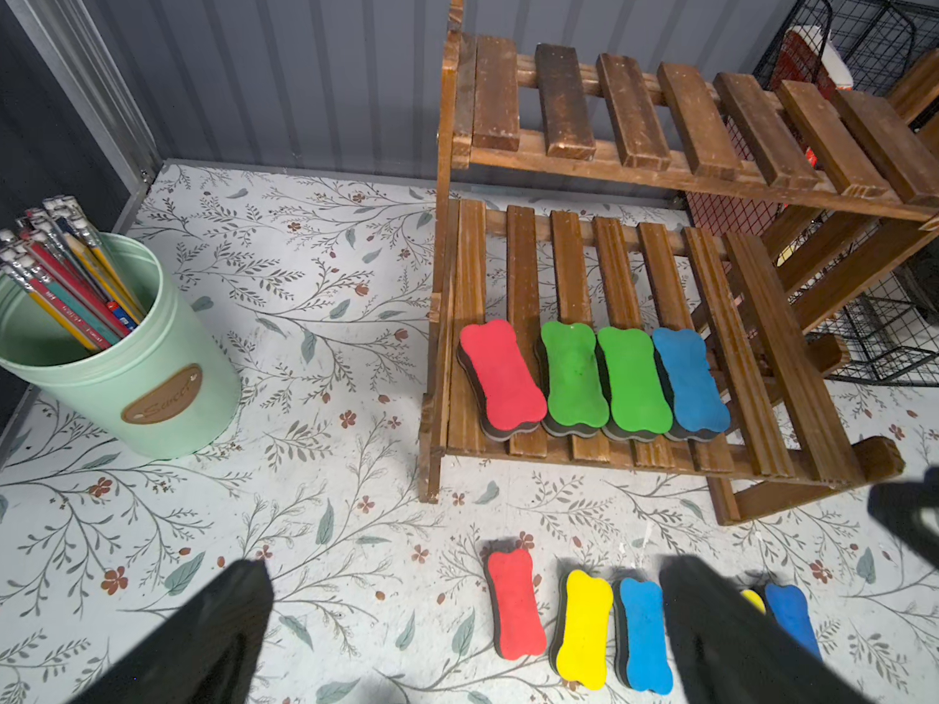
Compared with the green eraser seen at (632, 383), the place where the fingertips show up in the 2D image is lower.
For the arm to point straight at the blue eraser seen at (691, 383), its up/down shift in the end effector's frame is 6 cm down.
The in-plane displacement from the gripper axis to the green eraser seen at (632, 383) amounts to 11 cm right and 5 cm down.
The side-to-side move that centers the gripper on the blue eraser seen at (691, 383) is 15 cm right.
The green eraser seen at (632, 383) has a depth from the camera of 27 cm.
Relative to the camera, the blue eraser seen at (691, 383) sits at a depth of 27 cm.
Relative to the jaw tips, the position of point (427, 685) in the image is lower.
